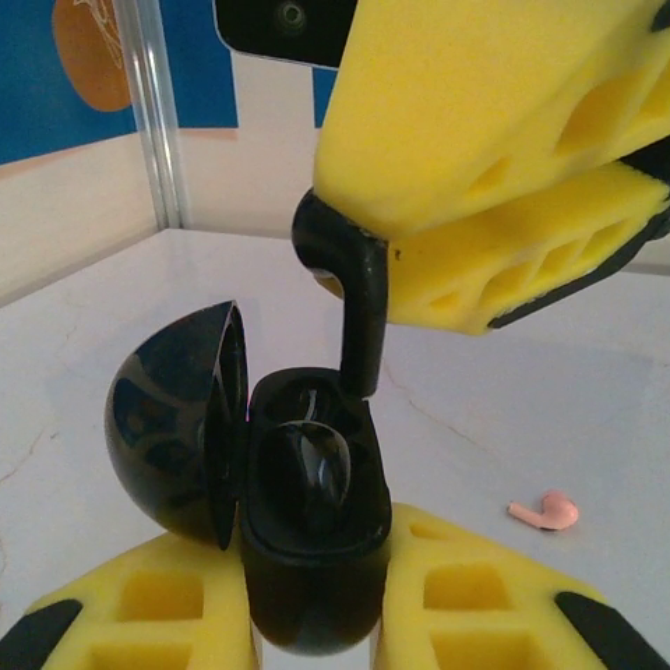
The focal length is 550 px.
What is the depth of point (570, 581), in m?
0.064
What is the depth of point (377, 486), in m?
0.073
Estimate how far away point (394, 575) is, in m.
0.066
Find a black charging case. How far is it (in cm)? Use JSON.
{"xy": [316, 489], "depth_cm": 6.6}
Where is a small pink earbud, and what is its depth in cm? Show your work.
Location: (546, 512)
Edges: (507, 510), (578, 510)
Span in pixels = 578 − 507 = 71 px
Physical span ≈ 3.3 cm
Distance from the camera = focal length × physical span ÷ span in pixels = 550 × 3.3 ÷ 71 = 25.6 cm
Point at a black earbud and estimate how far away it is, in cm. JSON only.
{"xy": [353, 300], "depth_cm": 7.5}
